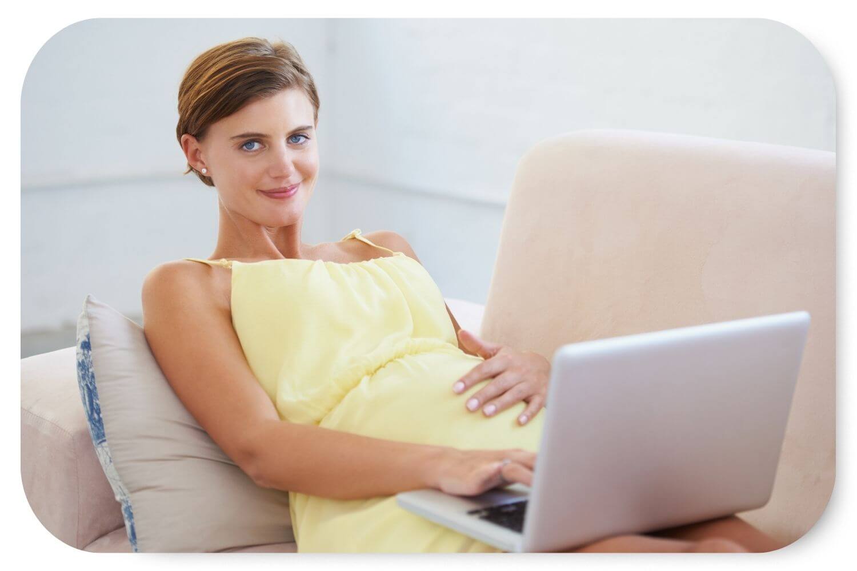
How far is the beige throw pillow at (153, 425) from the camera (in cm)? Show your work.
Opposite edges: (83, 307), (293, 551)
Real span ≈ 36.5 cm
Apparent span = √((293 - 83)² + (551 - 307)²) = 322 px
Focal length ≈ 2190 px
Distance from the camera = focal length · real span / apparent span = 2190 · 36.5 / 322 = 248.2 cm
